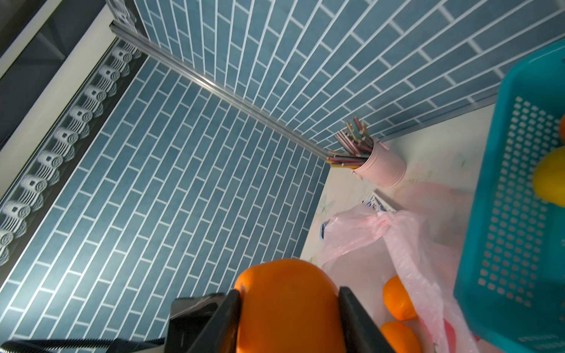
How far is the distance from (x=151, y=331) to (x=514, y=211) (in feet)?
3.170

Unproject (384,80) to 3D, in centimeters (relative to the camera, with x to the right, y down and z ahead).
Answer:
(23.8, -24.0, 48.5)

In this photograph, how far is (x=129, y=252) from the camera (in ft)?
2.182

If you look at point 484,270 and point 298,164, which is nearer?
point 484,270

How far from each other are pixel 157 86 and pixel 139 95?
7.0 cm

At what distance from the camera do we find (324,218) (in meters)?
0.776

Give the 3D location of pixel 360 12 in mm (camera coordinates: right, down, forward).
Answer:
(139, -306, 377)

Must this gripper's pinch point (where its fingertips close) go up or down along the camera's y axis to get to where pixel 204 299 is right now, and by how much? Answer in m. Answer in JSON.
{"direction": "down", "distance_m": 0.060}

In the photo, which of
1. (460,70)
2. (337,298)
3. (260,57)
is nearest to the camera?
(337,298)

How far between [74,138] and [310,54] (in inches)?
30.25

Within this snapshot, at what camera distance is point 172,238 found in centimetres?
71.5

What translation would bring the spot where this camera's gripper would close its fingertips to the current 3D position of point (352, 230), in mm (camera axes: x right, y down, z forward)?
(89, 6, 172)

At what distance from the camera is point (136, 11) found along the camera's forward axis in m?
0.601

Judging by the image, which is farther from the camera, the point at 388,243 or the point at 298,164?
the point at 298,164

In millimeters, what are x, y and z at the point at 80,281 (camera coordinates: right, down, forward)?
(-641, 277, 615)

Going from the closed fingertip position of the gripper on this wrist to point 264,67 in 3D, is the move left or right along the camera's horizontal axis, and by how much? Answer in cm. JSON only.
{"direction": "left", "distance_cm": 7.0}

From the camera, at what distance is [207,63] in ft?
2.299

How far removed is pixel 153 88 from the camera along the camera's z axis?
72.7 centimetres

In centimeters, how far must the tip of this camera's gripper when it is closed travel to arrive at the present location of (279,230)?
78.2

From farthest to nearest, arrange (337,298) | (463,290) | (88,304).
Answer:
(88,304)
(463,290)
(337,298)

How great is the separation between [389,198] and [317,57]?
1.274 ft

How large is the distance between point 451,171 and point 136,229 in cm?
91.1

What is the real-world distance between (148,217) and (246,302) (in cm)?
76.7

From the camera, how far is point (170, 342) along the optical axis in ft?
0.706

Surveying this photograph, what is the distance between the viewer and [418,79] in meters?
0.451

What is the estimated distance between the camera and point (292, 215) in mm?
891
